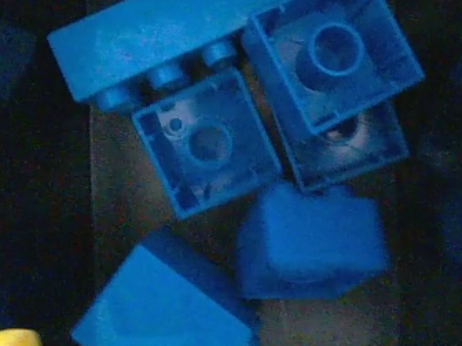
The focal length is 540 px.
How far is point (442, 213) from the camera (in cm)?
12.5
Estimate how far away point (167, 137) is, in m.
0.150
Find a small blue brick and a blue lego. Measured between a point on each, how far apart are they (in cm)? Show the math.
Small blue brick: at (305, 247), depth ≈ 14.2 cm
Blue lego: at (168, 323), depth ≈ 14.2 cm
Difference across the image ≈ 4.1 cm
Depth difference = 14.2 − 14.2 = 0.0 cm
Distance = √(difference across the image² + depth difference²) = √(4.1² + 0.0²) = 4.1 cm
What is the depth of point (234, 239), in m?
0.172
